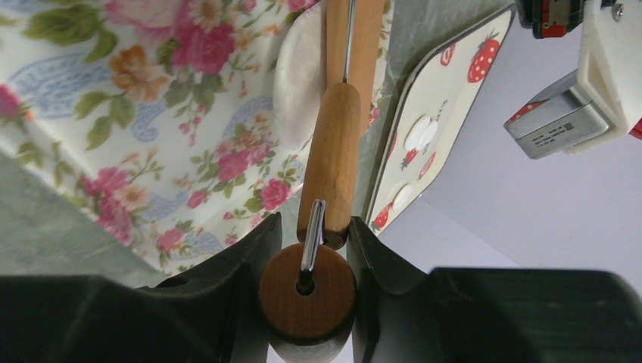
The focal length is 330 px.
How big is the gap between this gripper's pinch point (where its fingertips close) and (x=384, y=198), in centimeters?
39.7

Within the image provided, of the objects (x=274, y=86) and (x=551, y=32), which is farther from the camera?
(x=274, y=86)

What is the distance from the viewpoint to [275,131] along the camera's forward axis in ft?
0.742

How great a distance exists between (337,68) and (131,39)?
0.105 m

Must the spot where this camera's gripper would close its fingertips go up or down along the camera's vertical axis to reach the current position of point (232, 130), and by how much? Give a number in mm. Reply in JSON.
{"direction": "up", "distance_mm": 48}

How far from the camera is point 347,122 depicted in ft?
0.539

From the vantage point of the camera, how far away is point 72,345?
0.108 feet

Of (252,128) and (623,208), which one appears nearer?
(252,128)

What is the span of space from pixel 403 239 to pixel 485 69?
1.277ft

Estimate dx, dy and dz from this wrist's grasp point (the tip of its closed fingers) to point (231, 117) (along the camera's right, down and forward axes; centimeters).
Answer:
(-4.9, -5.4, 3.9)

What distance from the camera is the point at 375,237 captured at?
10.9 cm

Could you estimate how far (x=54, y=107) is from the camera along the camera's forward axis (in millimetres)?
120

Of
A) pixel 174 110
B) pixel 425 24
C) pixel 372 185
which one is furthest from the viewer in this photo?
pixel 372 185

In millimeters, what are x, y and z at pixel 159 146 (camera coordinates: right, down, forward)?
(-84, -17, 164)

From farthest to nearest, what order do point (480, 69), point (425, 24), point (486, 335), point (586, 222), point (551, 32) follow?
point (586, 222)
point (480, 69)
point (425, 24)
point (551, 32)
point (486, 335)

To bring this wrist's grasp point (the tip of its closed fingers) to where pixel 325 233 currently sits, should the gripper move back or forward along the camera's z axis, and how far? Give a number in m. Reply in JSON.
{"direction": "back", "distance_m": 0.019}

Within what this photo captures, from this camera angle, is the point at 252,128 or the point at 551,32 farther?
the point at 252,128

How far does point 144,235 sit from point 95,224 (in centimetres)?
2.5

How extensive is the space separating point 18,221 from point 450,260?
28.11 inches

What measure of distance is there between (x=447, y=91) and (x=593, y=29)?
1.193 feet

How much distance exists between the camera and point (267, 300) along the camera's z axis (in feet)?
0.304

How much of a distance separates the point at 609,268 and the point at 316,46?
67.5cm

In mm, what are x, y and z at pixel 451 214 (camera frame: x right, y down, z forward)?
(294, 81, 774)

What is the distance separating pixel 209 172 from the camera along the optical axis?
201 mm

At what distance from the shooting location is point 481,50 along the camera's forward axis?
467mm

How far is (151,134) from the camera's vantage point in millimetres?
156

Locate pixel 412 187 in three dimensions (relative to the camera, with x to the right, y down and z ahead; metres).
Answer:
(0.159, 0.015, 0.611)
